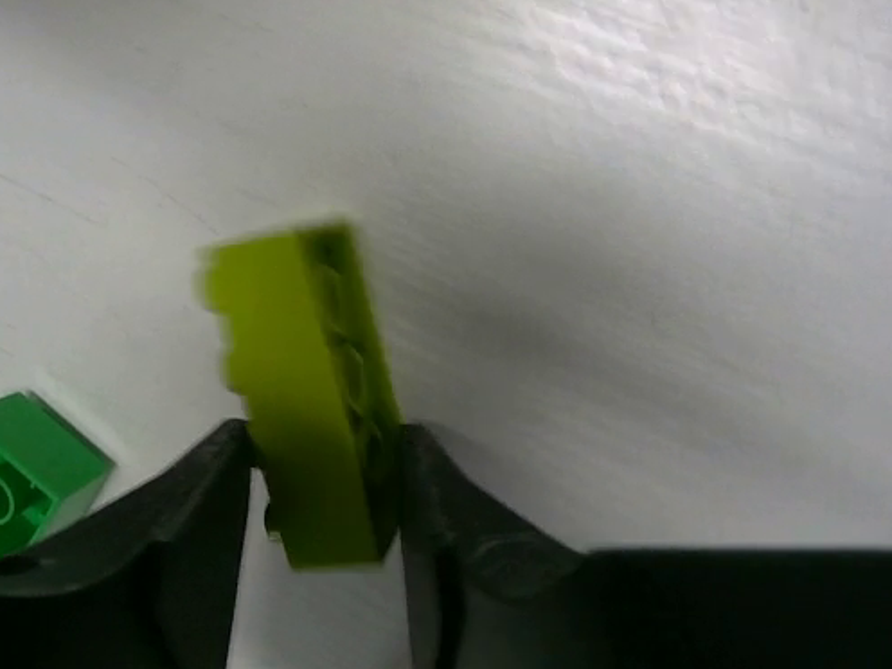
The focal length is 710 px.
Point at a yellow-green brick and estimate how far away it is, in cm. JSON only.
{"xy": [310, 374], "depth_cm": 12.7}
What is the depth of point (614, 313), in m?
0.14
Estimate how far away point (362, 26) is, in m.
0.14
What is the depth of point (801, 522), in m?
0.14
